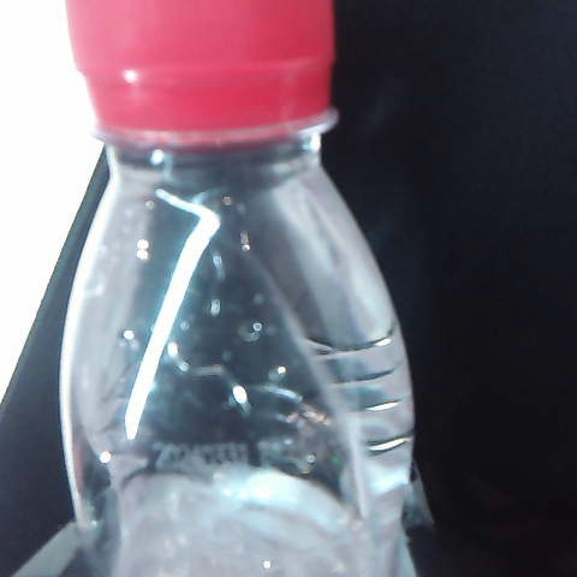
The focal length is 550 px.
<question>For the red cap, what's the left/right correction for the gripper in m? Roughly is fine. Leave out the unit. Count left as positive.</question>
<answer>0.02</answer>
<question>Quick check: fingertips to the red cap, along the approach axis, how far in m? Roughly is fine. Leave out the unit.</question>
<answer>0.05</answer>
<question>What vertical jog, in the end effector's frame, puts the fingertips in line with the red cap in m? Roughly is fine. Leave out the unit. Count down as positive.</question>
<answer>-0.06</answer>
